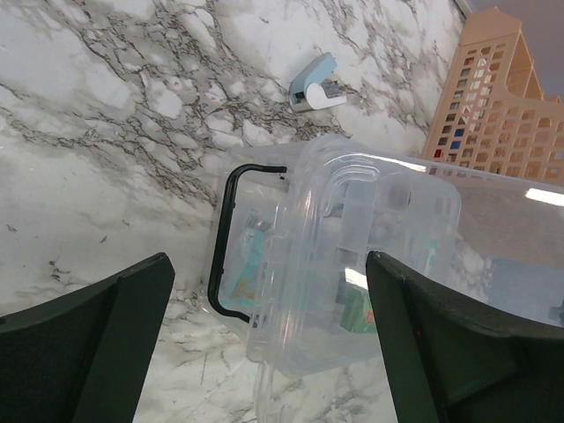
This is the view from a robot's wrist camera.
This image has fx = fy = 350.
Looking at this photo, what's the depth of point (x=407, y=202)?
11.1 in.

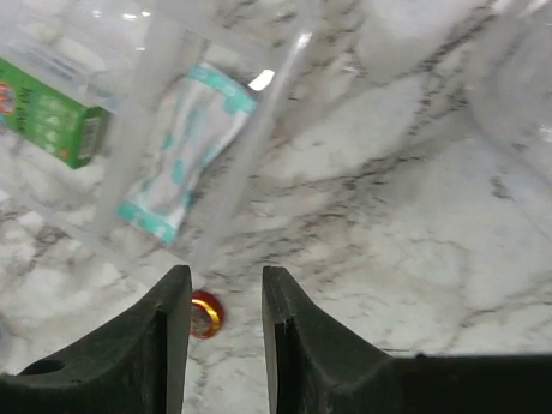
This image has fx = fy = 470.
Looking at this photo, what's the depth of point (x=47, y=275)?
11.1 in.

